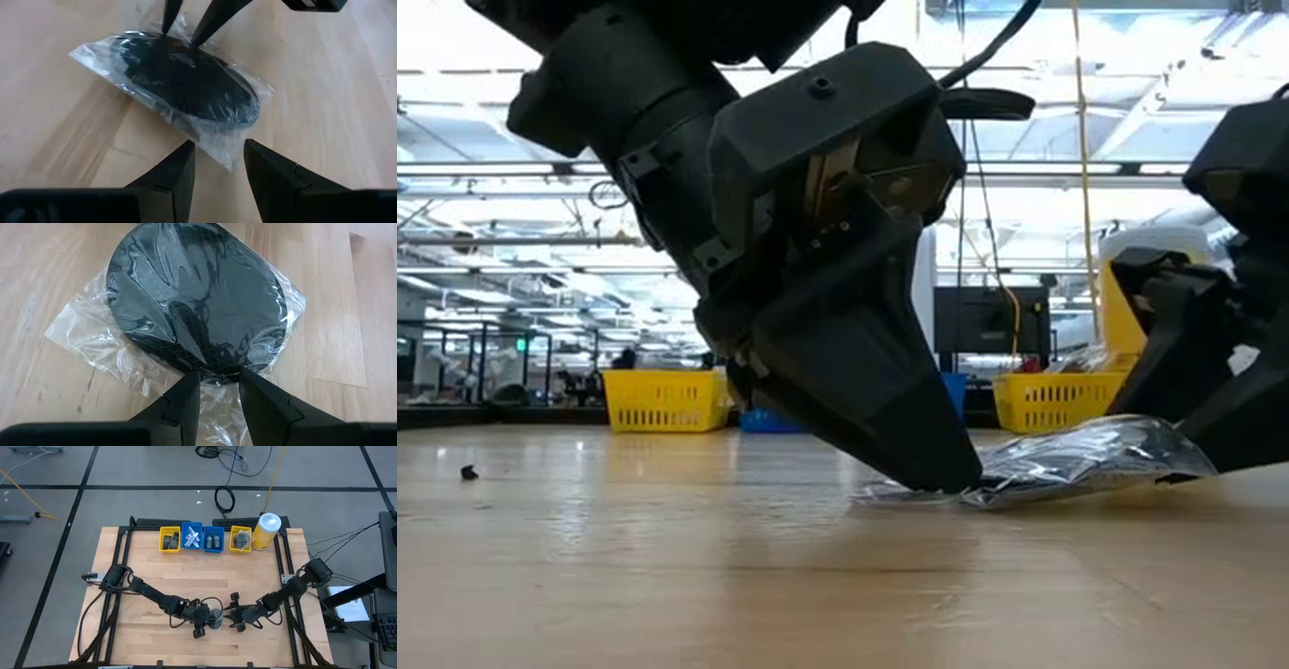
[request] Is the surface at (150,262) more in the foreground than the surface at (6,394)?
[reply] no
[request] Say which is more distant from the camera: the surface at (392,292) or the surface at (84,250).
[reply] the surface at (392,292)
[request] How far away does the surface at (50,269) sit from the point where this was shot? Roughly is fine.
[reply] around 9 cm
[request] is the camera less than 20 cm away from the surface at (146,361)
[reply] yes
[request] i need the depth for the surface at (198,350)
Roughly is fine.
[reply] around 10 cm
[request] What's the straight distance from the surface at (146,361) over to the surface at (150,262)? Roughly is fine.
[reply] around 5 cm
[request] The surface at (198,350) and the surface at (84,250): distance? Roughly is fine.
[reply] around 7 cm
